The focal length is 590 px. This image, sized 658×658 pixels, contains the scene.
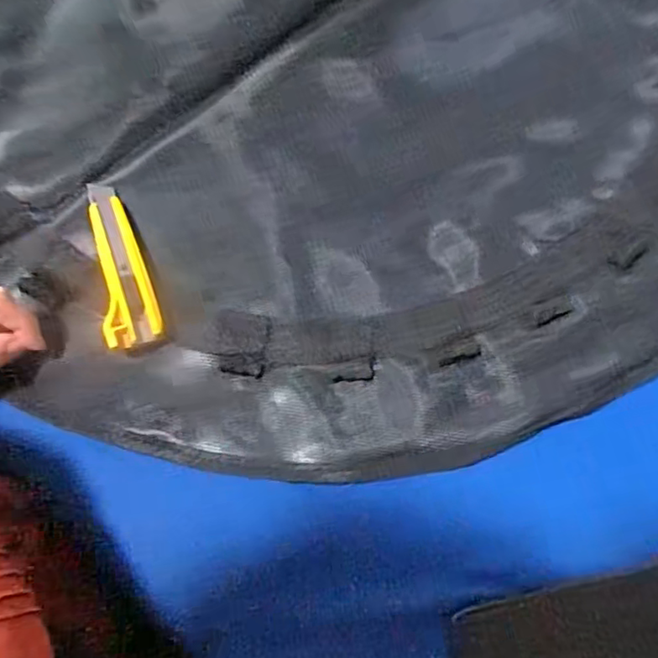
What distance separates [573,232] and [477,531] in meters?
0.254

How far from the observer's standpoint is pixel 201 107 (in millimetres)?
524

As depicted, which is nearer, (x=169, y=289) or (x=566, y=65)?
(x=169, y=289)

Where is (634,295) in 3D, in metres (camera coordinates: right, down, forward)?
(0.240, -0.027, 0.463)

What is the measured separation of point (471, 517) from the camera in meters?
0.407

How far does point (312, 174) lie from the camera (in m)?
0.513

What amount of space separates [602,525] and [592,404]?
86 millimetres

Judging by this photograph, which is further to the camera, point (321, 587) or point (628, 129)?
point (628, 129)

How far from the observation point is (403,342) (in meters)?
0.449

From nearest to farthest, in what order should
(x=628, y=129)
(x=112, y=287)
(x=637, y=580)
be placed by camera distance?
(x=637, y=580)
(x=112, y=287)
(x=628, y=129)

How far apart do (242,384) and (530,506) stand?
0.221 metres

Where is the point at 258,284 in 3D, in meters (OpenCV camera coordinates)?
(-0.058, -0.036, 0.480)

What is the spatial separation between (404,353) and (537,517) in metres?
0.146

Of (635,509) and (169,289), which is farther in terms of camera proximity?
(169,289)

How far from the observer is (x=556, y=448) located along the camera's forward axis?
0.423m

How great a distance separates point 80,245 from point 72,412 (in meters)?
0.137

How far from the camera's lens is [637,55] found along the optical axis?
56.8 cm

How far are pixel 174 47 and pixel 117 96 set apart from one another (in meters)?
0.071

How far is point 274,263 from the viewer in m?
0.487

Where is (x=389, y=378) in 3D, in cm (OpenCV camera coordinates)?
(4.5, 3.6, 43.9)

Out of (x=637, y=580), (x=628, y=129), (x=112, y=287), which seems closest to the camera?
(x=637, y=580)

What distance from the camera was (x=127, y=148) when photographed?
0.517 m

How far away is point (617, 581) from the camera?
15.40 inches
